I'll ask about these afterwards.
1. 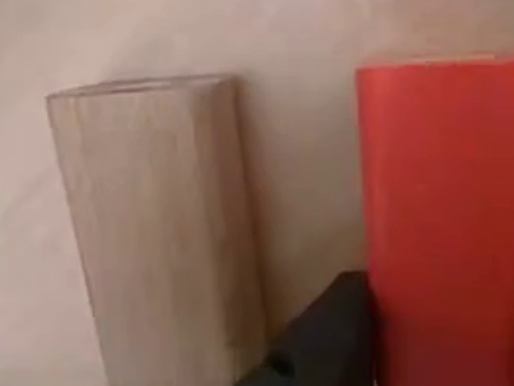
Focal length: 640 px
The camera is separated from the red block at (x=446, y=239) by 79 millimetres.
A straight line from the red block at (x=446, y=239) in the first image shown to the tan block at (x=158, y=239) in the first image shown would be 38 millimetres long.
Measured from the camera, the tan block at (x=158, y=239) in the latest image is 90 millimetres away.
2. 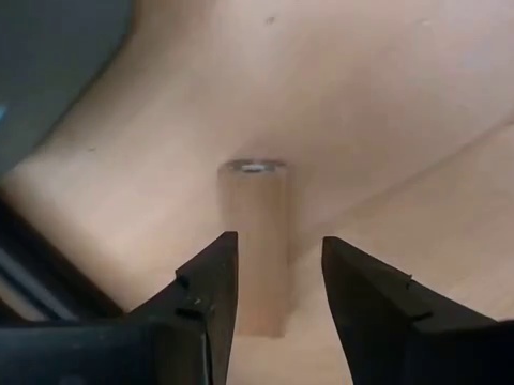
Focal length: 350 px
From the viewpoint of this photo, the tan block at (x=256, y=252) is 136 millimetres away.
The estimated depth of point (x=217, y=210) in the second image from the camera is 141 millimetres.
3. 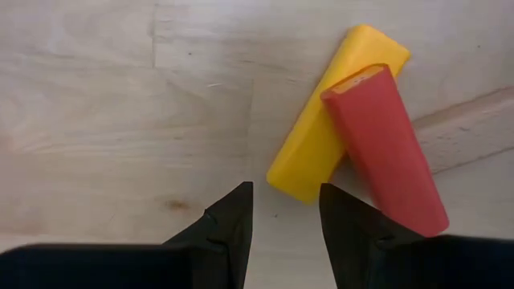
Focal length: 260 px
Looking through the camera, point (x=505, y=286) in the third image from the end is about 79 millimetres away.
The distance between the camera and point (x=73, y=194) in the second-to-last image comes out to 148 millimetres.
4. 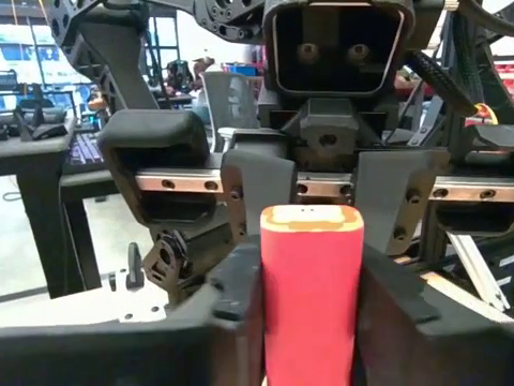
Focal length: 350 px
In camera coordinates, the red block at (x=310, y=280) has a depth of 80 millimetres.
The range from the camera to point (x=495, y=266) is 559 millimetres.
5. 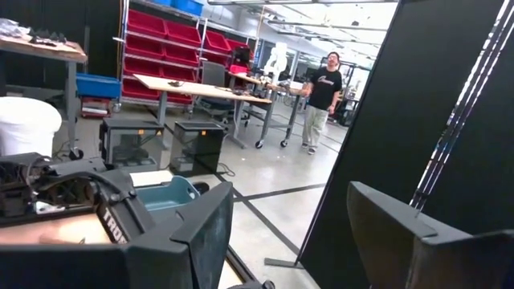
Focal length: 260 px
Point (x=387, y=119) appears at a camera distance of 1316 millimetres.
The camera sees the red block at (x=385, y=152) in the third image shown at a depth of 98 millimetres.
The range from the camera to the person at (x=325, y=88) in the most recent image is 3652 millimetres.
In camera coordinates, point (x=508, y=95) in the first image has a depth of 73 millimetres.
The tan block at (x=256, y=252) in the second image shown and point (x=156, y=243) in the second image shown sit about 46 millimetres from each other.
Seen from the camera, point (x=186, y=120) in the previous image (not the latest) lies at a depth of 144 millimetres.
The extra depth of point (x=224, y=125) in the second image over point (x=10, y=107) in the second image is 37 millimetres.
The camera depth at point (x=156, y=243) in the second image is 151 millimetres.
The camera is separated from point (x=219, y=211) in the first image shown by 88 millimetres.
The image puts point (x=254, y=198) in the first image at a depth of 100 millimetres.
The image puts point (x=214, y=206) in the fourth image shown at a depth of 173 millimetres.
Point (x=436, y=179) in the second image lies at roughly 124 millimetres from the camera.
